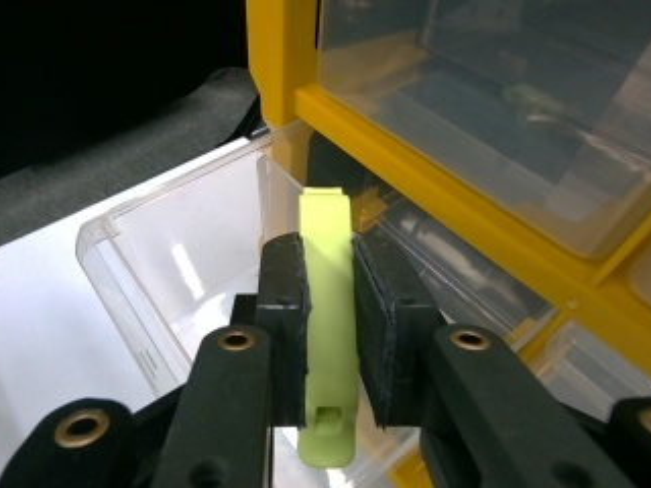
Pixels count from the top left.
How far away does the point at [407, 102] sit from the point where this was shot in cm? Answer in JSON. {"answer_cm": 14.3}
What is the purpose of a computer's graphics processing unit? It performs the calculations required to render images and video.
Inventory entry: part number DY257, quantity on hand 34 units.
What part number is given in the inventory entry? Part number DY257
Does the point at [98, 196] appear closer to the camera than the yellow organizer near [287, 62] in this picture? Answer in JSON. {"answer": false}
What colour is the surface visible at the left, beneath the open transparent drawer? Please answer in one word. White
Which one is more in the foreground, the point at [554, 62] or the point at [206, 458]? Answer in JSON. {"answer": "point at [206, 458]"}
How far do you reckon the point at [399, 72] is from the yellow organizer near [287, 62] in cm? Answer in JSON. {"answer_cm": 4.7}
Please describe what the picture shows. A black gripper holds a slender yellow-green plastic object above an open transparent drawer of a yellow storage unit.
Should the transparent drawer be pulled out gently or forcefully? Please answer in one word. Gently
